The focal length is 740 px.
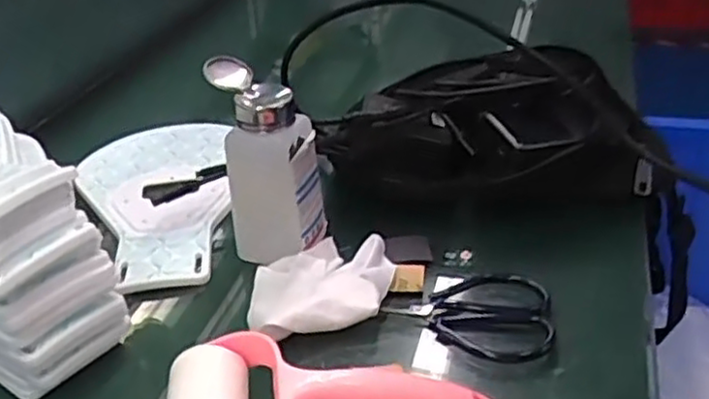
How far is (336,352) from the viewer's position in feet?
1.562

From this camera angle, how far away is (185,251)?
1.815 ft

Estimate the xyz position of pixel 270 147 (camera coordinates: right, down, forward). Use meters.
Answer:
(-0.056, -0.034, 0.489)

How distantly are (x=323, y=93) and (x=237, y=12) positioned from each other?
303mm

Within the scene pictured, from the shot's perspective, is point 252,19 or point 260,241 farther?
point 252,19

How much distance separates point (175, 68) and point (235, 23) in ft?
0.870

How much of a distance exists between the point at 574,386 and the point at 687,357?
0.450 metres

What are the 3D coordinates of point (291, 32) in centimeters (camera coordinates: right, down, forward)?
(-13.0, -34.2, 150.5)

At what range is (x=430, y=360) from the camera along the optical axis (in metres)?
0.465

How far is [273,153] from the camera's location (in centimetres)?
49.0

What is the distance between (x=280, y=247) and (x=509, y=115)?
215 millimetres

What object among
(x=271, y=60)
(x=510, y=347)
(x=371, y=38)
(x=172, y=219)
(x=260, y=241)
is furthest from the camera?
(x=271, y=60)

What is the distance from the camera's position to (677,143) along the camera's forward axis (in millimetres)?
808

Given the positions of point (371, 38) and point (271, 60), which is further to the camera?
point (271, 60)

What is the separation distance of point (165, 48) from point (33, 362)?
136.6cm

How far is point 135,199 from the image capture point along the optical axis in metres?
0.629

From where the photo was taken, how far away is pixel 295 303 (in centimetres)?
47.4

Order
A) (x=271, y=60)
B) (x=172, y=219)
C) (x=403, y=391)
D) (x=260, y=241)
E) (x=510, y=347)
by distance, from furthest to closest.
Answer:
(x=271, y=60)
(x=172, y=219)
(x=260, y=241)
(x=510, y=347)
(x=403, y=391)

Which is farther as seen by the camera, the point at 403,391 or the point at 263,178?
the point at 263,178

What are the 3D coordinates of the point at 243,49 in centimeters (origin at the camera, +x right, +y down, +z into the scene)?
(-24.8, -33.4, 164.2)

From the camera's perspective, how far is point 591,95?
23.16 inches

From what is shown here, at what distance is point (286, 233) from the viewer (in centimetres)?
52.0
